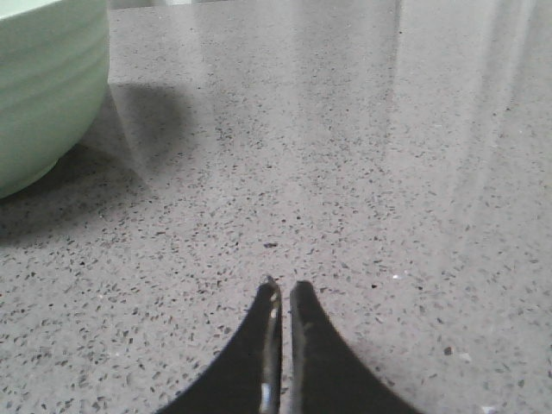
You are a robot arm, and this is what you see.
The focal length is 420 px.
estimated depth of the spot at (297, 301) ... 10 centimetres
measured depth of the spot at (53, 165) ... 26 centimetres
the spot at (234, 275) distance to camera ... 18 centimetres
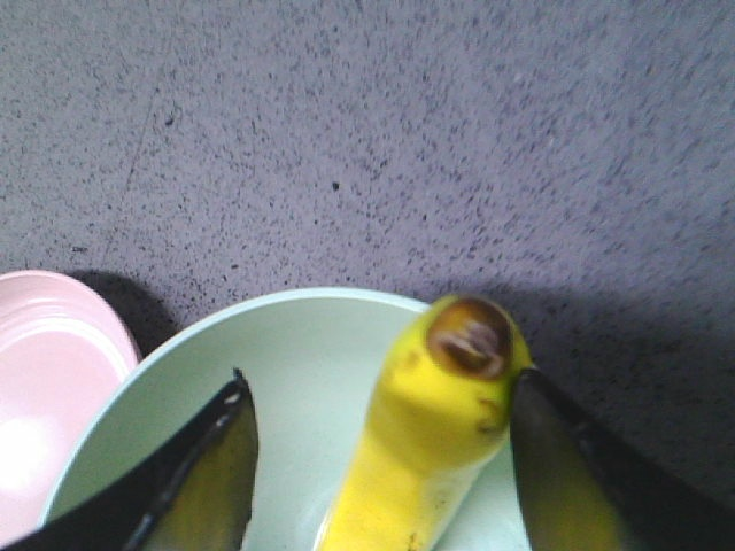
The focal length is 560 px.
estimated depth of the spot at (163, 520) ... 7 centimetres
measured depth of the spot at (719, 517) ... 7 centimetres
the spot at (405, 193) distance to camera ... 29 centimetres
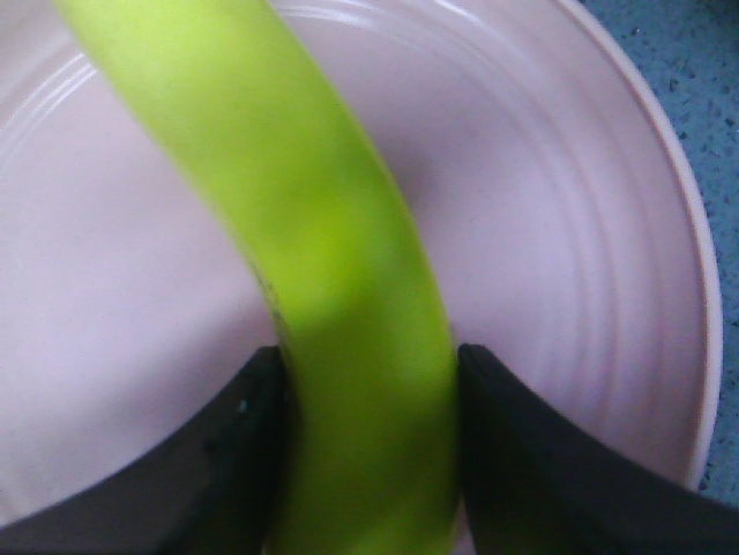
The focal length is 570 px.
estimated depth of the spot at (72, 69) ... 15 centimetres
measured depth of the spot at (495, 81) ... 15 centimetres
the spot at (517, 102) distance to camera ... 14 centimetres
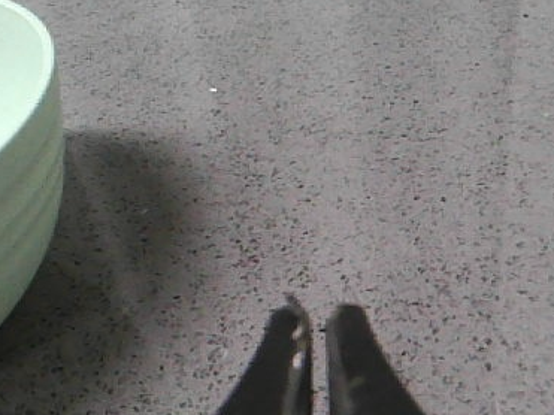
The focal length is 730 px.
estimated depth of the spot at (23, 300) ... 29 centimetres
measured depth of the spot at (460, 41) ... 41 centimetres
the spot at (391, 0) distance to camera ... 46 centimetres
